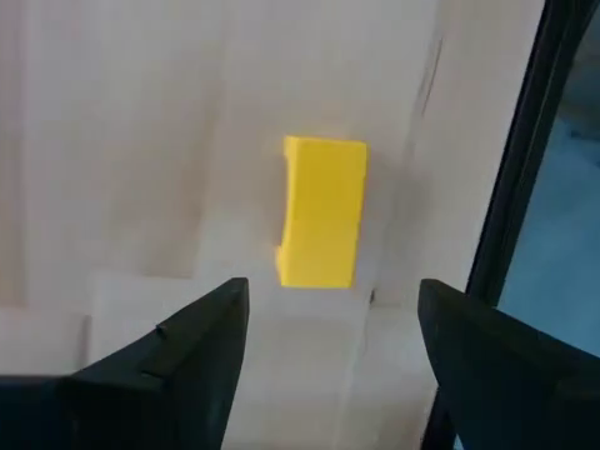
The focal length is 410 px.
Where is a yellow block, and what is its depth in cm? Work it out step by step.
Position in the image: (323, 213)
Opposite edges: (317, 288), (327, 138)
Size in the image = √((327 − 317)² + (288 − 138)²) = 150 px
True size ≈ 6.4 cm
Distance = focal length × true size ÷ size in the image = 410 × 6.4 ÷ 150 = 17.5 cm
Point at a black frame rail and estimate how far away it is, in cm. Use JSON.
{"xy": [526, 188], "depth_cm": 21.3}
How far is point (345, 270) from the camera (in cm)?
17.7
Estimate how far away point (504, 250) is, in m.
0.219
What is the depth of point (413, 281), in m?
0.217
